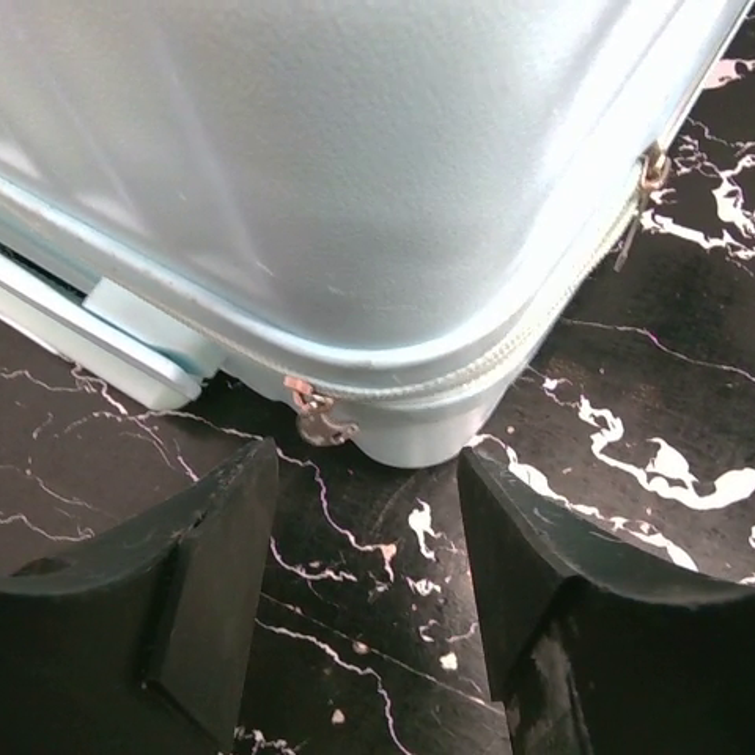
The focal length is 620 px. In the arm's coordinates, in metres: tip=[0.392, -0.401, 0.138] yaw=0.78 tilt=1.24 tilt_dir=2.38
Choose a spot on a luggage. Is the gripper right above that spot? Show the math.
Luggage: at (345, 205)
Going straight down, the gripper lands at: (392, 532)
Error right in the picture ≈ 0.003 m
Error up in the picture ≈ 0.019 m
Picture right, in the arm's axes = (cos(yaw), sin(yaw)) = (cos(0.78), sin(0.78)) = (0.711, 0.703)
Picture up, in the arm's axes = (-sin(yaw), cos(yaw)) = (-0.703, 0.711)
Move = error right * picture right + error up * picture up = 0.003 * (0.711, 0.703) + 0.019 * (-0.703, 0.711) = (-0.011, 0.016) m
Goal = tip + move = (0.392, -0.401) + (-0.011, 0.016) = (0.381, -0.385) m
Distance to move = sqrt((-0.011)^2 + 0.016^2) = 0.019 m
Lined up (within 0.02 m)? 0.019 < 0.02, so yes
